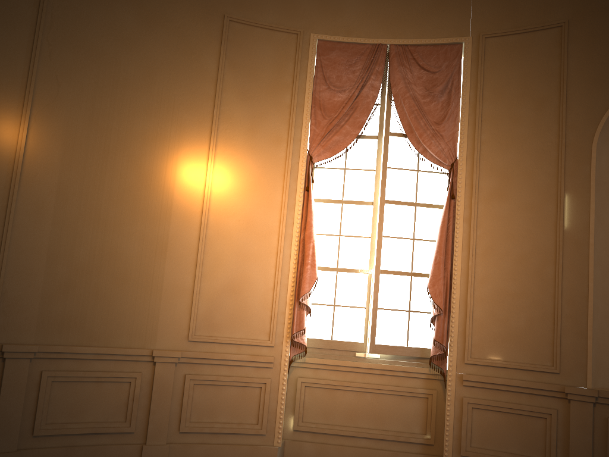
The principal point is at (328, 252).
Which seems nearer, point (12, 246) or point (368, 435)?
point (12, 246)

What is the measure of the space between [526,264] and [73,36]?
390 centimetres

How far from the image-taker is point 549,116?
13.9 ft

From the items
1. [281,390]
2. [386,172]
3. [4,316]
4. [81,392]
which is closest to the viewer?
[4,316]

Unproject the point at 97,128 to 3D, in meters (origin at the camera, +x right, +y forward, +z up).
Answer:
(-1.78, 4.06, 0.95)

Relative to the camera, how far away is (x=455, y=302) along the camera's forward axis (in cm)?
431

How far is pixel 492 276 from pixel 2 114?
3.81 meters

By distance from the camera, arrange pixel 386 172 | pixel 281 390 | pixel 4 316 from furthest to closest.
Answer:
pixel 386 172, pixel 281 390, pixel 4 316

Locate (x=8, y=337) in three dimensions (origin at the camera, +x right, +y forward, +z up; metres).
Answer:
(-2.21, 3.63, -0.58)

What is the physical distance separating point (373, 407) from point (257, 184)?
85.1 inches

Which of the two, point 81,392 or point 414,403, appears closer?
point 81,392

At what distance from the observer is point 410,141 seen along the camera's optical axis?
463 cm

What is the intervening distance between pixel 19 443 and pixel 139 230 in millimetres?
1707

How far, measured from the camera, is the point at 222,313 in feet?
14.3

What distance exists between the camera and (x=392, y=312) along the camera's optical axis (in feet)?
14.9

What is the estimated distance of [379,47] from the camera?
4747mm

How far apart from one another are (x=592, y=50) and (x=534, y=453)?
3.13 metres

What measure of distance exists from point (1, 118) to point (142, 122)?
97 centimetres

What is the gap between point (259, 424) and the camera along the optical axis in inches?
169

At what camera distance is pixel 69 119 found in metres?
3.94

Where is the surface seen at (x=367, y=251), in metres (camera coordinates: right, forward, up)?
(0.34, 4.73, 0.01)

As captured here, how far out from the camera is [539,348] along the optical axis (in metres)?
4.02
